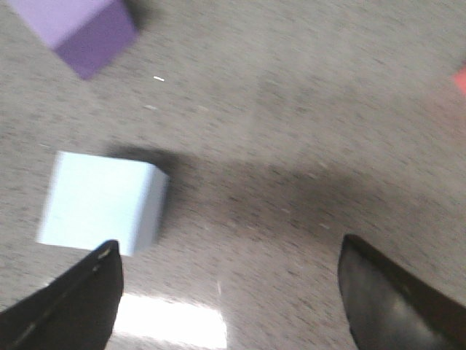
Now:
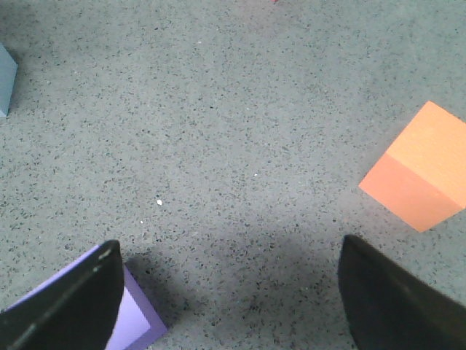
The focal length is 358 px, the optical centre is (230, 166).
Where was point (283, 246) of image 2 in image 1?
out of view
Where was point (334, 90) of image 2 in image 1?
out of view
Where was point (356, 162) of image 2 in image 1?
out of view
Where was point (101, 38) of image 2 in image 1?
[267, 153]
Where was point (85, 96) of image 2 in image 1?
[244, 240]
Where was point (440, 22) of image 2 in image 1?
out of view
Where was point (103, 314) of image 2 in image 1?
on the gripper
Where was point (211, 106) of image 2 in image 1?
hidden
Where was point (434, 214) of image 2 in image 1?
out of view
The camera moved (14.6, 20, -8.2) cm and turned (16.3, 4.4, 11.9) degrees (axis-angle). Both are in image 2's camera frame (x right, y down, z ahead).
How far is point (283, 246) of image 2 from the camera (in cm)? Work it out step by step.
Match in image 1: out of view, so can't triangulate
Depth ≈ 28.1 cm
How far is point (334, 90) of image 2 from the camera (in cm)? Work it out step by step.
Match in image 1: out of view, so can't triangulate
Depth ≈ 34.6 cm
